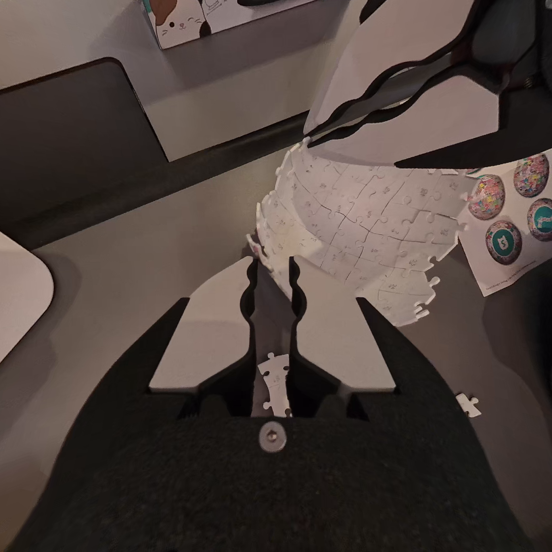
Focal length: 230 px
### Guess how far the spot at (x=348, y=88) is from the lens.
Its depth is about 115 mm.

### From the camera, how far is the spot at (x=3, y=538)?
About 177 mm from the camera.

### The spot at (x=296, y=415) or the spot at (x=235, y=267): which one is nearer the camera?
Pretty sure it's the spot at (x=235, y=267).

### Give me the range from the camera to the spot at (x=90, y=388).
186 mm.

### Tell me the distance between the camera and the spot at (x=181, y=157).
Depth: 196 mm.

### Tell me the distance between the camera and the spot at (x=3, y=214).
Looks like 177 mm.

